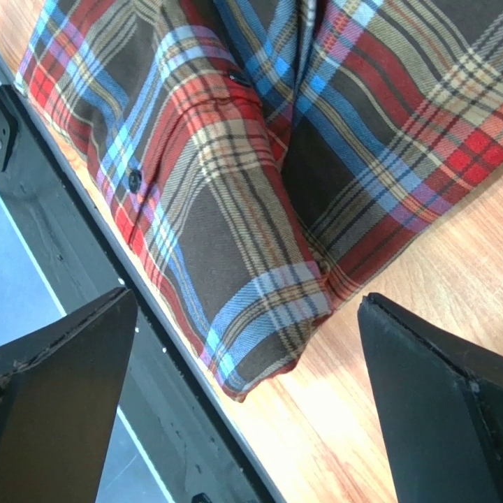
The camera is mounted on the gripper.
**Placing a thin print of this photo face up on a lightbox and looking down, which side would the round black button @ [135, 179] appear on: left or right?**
left

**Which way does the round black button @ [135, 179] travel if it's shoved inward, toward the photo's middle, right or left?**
right

